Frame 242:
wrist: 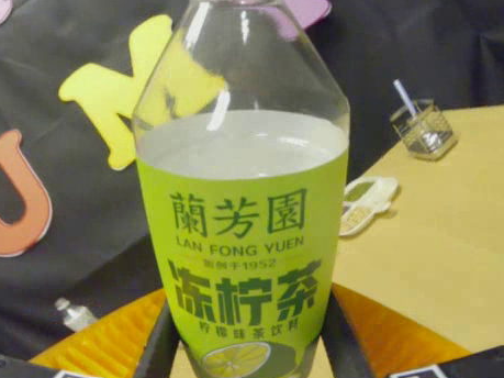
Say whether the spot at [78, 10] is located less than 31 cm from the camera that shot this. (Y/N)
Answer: N
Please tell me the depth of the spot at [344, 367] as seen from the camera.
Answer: 9.4 cm
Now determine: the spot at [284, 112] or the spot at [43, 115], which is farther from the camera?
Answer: the spot at [43, 115]
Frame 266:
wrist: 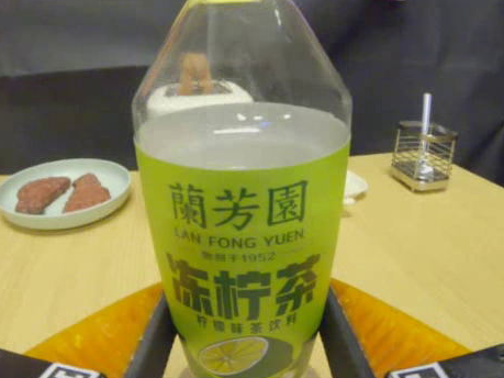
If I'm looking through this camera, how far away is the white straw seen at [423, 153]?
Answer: 48.7 cm
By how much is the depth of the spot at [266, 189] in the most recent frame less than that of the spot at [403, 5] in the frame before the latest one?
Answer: 68.3 cm
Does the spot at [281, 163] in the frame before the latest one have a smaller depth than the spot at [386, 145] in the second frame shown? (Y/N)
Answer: Y
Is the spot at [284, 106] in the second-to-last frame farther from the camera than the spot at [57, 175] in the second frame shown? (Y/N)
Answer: N
